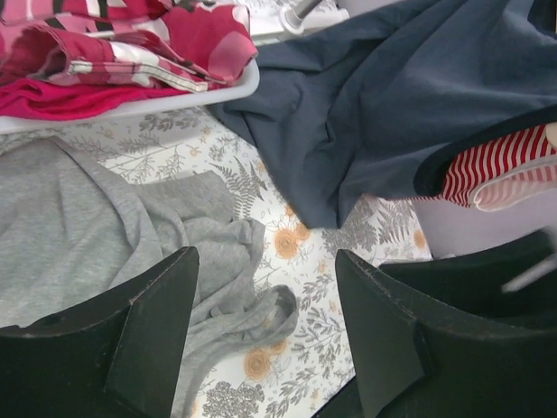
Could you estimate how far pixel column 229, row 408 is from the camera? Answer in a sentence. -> That's 42.0 cm.
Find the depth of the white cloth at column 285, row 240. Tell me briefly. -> Roughly 53.5 cm from the viewpoint.
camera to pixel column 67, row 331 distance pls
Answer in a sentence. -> I'd estimate 6.2 cm.
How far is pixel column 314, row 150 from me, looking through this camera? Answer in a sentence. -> It's roughly 57.7 cm from the lens.
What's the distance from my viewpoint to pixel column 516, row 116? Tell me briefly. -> Roughly 36.5 cm from the viewpoint.
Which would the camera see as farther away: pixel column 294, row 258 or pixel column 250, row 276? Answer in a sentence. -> Pixel column 294, row 258 is the farther one.
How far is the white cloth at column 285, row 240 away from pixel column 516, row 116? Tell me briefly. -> Around 32.1 cm, point to point.
